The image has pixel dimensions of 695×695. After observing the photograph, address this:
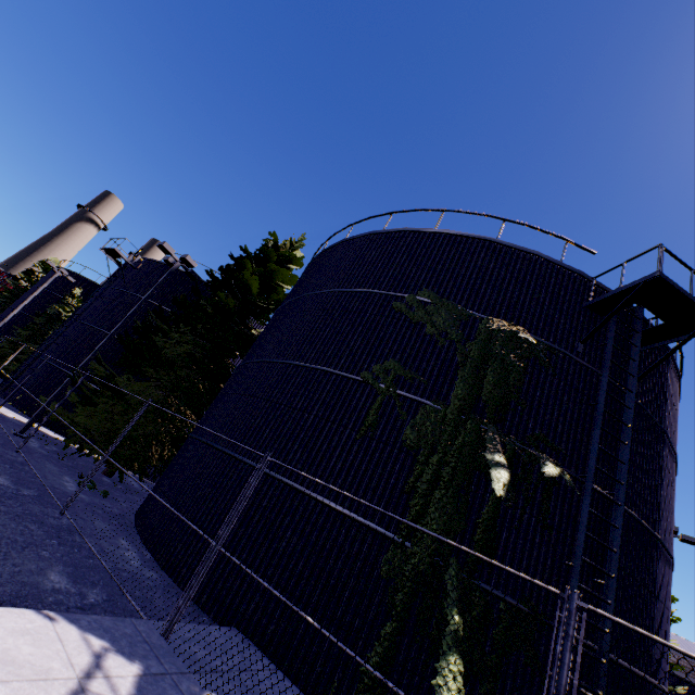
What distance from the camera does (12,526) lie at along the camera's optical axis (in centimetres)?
657

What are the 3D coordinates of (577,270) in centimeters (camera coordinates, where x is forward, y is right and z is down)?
(1079, 713, -238)

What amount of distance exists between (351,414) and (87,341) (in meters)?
21.1

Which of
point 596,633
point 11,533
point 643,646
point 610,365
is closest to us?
point 11,533

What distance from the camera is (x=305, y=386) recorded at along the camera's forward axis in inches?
389

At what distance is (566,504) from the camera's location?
797 centimetres

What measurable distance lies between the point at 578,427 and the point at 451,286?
503cm

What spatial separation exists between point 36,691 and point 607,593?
9436 mm

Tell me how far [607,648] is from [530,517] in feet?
8.28

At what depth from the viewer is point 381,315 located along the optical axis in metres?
10.5

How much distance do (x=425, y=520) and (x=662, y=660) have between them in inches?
287

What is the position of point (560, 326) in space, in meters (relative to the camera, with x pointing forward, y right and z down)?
(9.89, 6.07, -0.60)

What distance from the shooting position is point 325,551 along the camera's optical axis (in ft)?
24.0

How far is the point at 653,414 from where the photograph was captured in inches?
401

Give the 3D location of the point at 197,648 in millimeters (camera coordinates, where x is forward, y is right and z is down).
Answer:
(5426, -2348, 4705)

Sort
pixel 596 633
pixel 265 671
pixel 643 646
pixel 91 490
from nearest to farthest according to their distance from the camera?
pixel 265 671
pixel 596 633
pixel 643 646
pixel 91 490

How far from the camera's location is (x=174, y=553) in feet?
27.5

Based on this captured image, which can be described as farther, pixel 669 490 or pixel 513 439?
pixel 669 490

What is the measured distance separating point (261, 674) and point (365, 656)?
1.90 meters

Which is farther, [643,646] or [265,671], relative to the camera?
[643,646]

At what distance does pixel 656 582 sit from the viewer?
862 cm

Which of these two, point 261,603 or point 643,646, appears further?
point 643,646

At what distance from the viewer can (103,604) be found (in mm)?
5590
